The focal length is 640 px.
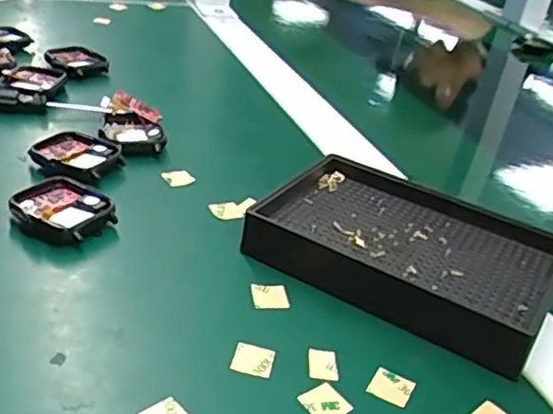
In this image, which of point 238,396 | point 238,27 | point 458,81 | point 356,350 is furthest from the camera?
point 458,81

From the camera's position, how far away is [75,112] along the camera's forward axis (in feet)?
1.371

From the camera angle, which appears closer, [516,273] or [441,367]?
[441,367]

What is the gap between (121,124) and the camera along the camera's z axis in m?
0.403

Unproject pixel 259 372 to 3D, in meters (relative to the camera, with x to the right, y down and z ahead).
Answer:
(-0.007, 0.063, 0.243)

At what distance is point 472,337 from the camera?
10.27 inches

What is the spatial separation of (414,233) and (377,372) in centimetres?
8.9

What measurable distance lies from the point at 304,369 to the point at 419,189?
13.9cm

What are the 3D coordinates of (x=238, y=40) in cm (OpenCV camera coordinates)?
(-4.0, -17.6, 67.8)

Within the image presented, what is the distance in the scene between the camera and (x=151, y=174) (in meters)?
0.369

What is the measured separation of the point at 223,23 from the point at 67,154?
363mm

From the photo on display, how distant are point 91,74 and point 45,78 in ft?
0.163

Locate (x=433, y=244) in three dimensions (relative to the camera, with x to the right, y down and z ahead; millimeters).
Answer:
(77, 19, 313)

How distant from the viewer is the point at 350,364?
252mm

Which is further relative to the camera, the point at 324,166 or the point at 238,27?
the point at 238,27

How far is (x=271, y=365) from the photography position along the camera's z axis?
247mm

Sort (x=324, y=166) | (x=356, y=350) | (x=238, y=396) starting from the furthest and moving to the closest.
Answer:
1. (x=324, y=166)
2. (x=356, y=350)
3. (x=238, y=396)

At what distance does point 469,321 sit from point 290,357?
7.3 centimetres

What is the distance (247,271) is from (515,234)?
13.8 cm

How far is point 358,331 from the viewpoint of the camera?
270 mm

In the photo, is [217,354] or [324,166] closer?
[217,354]

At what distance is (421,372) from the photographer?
0.257 metres

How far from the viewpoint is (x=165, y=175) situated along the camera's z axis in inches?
14.53
